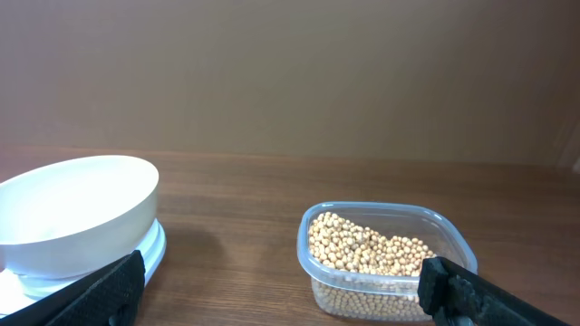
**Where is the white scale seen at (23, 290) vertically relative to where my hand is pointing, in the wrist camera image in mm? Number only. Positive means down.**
152

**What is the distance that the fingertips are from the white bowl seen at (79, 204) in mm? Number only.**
372

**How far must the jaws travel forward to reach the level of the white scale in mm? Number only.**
126

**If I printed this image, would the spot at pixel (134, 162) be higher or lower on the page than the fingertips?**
higher

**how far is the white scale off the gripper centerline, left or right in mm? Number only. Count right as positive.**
-249

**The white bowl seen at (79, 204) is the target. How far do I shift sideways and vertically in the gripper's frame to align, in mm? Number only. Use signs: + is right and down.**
[-260, 127]

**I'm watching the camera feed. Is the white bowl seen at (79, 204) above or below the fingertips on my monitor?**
above

